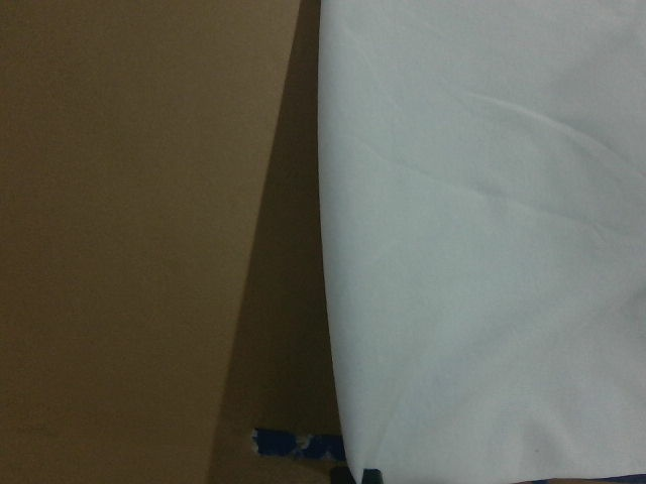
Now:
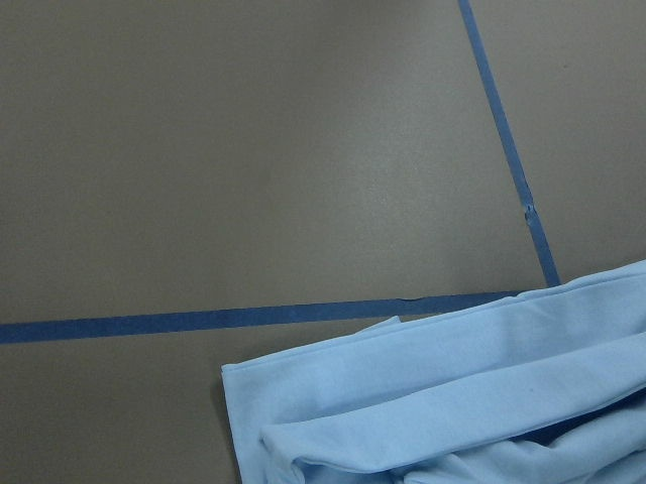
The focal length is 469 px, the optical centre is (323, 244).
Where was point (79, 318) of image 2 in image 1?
out of view
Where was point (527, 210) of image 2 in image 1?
out of view
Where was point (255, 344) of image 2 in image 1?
out of view
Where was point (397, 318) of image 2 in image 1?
out of view
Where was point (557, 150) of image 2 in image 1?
out of view
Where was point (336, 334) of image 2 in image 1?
out of view
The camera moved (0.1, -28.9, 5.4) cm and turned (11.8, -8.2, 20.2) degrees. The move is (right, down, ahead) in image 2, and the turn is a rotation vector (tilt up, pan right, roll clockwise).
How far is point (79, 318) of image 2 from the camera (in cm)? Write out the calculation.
In image 1: out of view, so can't triangulate
Estimated depth ≈ 24.1 cm
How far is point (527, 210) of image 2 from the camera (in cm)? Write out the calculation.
In image 1: out of view, so can't triangulate
Estimated depth ≈ 31.5 cm
